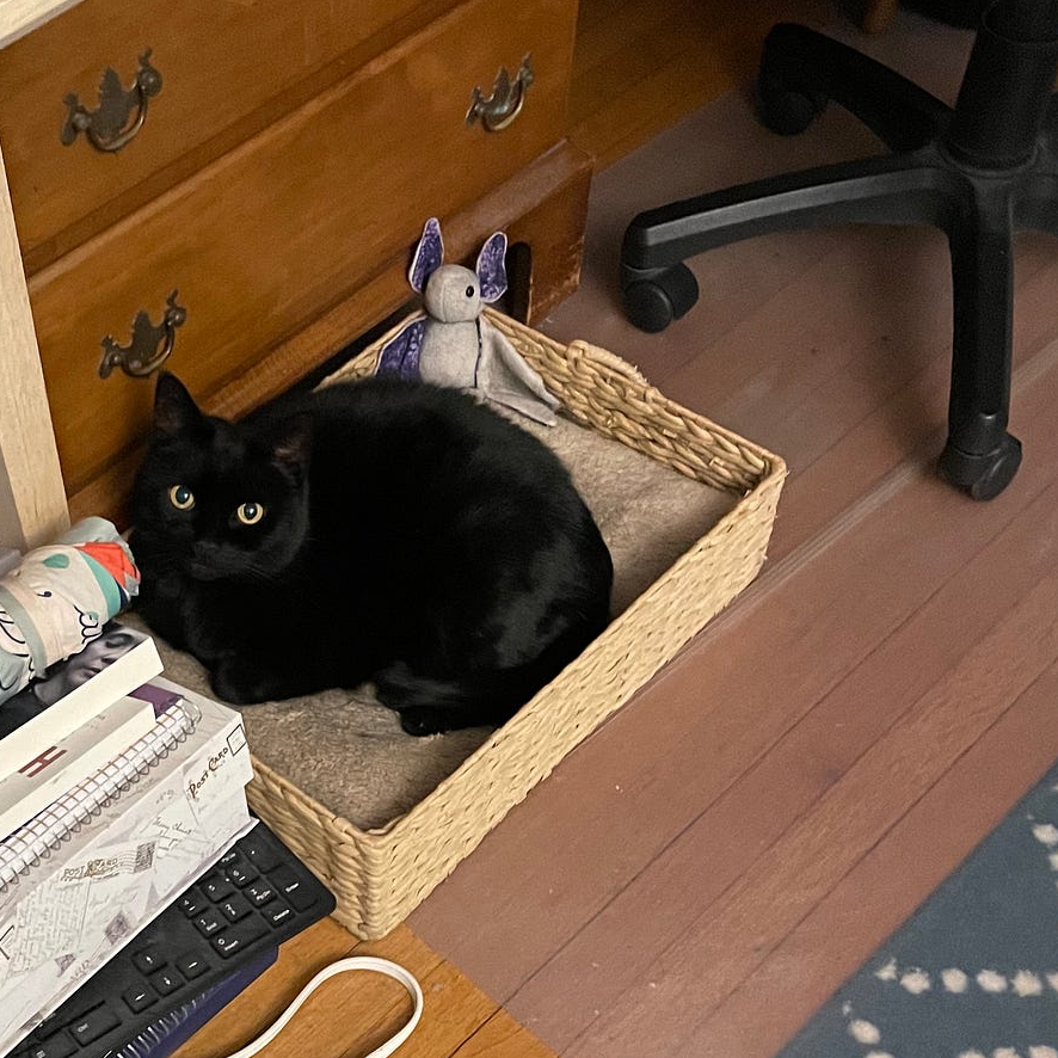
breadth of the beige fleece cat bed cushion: 0.4 metres.
